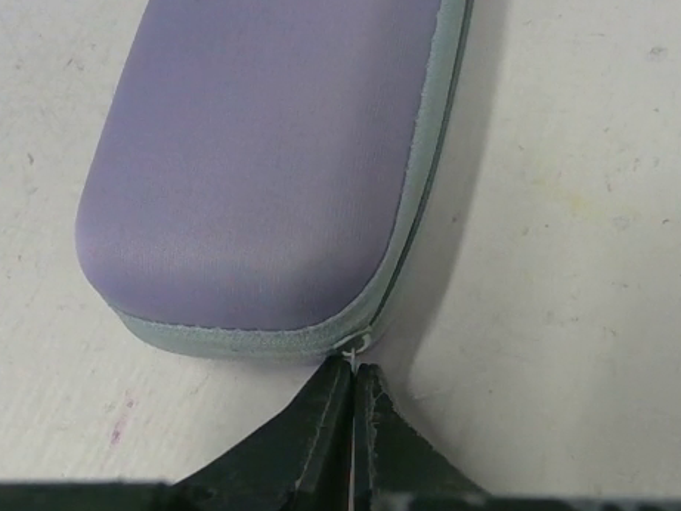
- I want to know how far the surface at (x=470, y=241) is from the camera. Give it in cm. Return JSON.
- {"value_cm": 16.8}
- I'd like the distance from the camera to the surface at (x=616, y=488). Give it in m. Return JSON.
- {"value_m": 0.136}
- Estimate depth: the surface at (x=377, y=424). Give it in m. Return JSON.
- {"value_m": 0.100}
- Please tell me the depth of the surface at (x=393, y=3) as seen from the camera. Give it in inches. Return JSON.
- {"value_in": 5.5}
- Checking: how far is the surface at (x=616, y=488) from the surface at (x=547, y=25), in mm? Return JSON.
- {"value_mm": 131}
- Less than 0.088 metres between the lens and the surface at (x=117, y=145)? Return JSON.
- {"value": false}
